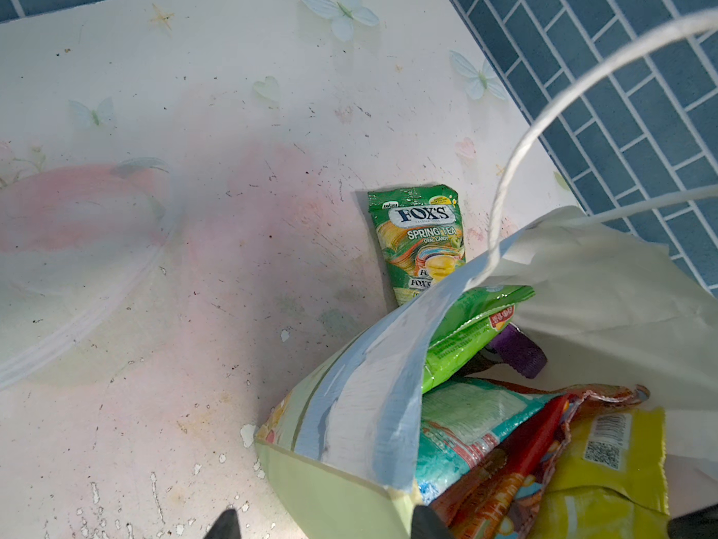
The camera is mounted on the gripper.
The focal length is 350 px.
- Going to the green packet at pixel (415, 214) and then back again, does the gripper move leftward first, in the camera's view?
= no
- Which sideways direction, left or right, would not bring the gripper nearer to the green packet at pixel (415, 214) as the camera sees it?
= left
